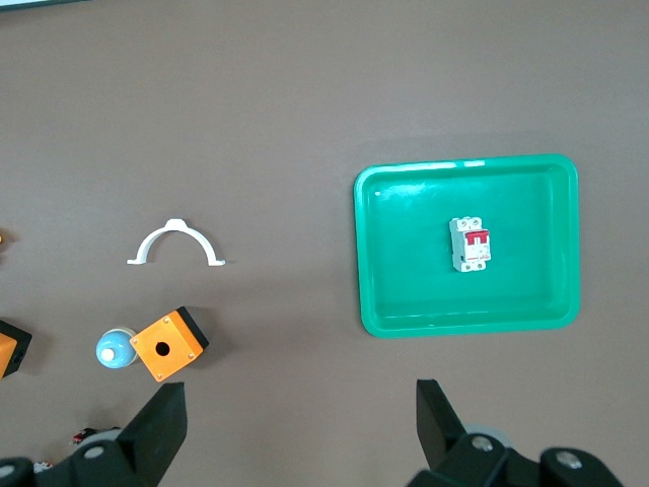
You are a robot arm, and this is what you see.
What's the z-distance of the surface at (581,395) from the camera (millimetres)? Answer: about 628 mm
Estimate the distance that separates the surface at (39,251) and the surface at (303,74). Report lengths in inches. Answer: about 20.2 in
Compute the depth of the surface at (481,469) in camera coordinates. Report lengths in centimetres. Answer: about 9.4 cm
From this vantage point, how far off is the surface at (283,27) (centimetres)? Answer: about 59.2 cm
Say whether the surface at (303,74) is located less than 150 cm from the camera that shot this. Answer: yep
